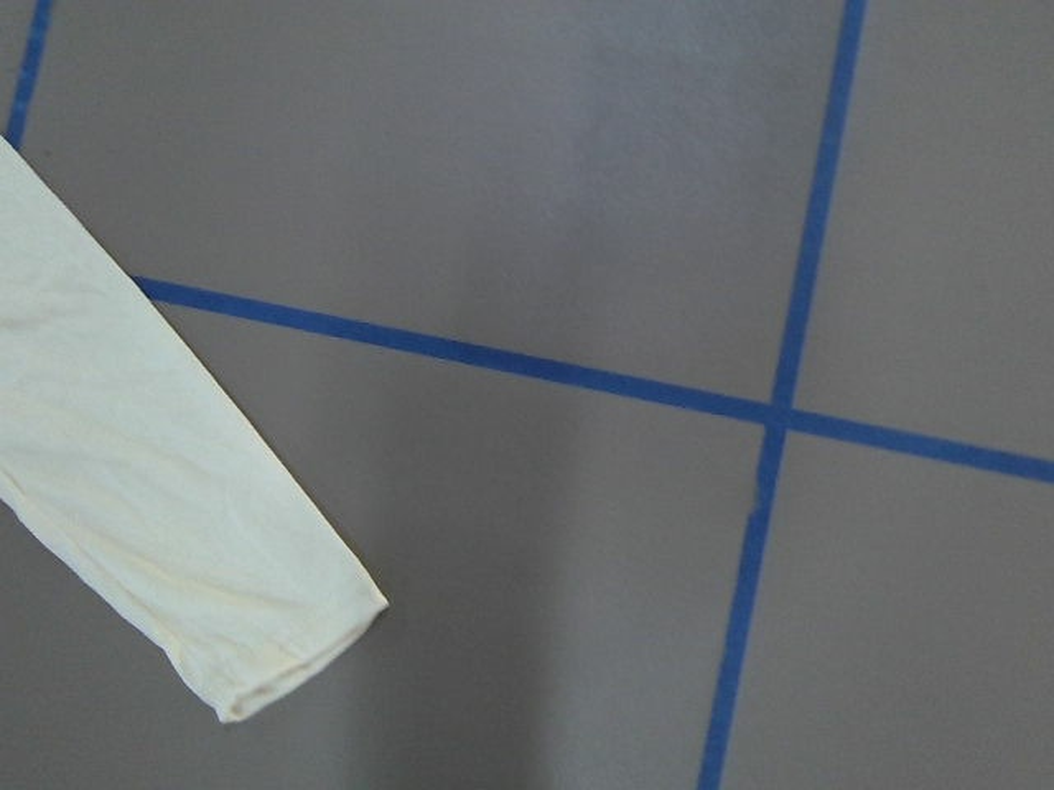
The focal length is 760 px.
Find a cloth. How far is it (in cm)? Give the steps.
Location: (137, 473)
Edges: (22, 520), (204, 369)
Size in the image = √((204 - 22)² + (520 - 369)²) = 236 px
Real size ≈ 11.8 cm
Depth = focal length × real size / size in the image = 760 × 11.8 / 236 = 38.0 cm
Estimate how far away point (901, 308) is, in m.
0.351
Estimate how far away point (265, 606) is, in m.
0.364
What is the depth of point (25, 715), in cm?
37.1
